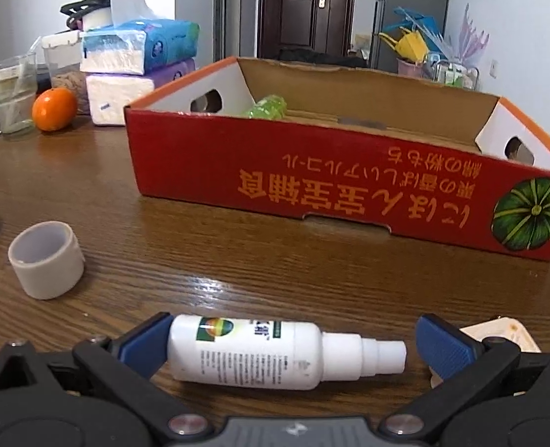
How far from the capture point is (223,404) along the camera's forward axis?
141mm

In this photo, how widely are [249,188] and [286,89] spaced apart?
227 mm

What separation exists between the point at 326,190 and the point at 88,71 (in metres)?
0.351

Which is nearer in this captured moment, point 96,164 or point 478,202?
point 478,202

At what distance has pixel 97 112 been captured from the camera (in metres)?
0.408

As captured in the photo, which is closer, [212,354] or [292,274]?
[212,354]

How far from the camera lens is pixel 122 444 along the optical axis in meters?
0.048

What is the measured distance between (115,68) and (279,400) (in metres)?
0.398

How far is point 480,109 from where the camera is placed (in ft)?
1.224

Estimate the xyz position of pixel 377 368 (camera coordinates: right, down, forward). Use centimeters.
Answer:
(3.7, 5.3, 12.4)

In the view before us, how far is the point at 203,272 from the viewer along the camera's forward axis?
0.688 feet

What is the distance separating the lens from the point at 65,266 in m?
0.186

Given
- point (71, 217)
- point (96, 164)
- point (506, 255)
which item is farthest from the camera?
point (96, 164)

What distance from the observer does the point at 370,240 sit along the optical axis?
0.238 meters

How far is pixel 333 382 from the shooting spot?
151 millimetres

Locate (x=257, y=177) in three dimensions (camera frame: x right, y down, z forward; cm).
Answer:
(-1.1, -3.0, 24.2)

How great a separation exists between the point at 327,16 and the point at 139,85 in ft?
14.493
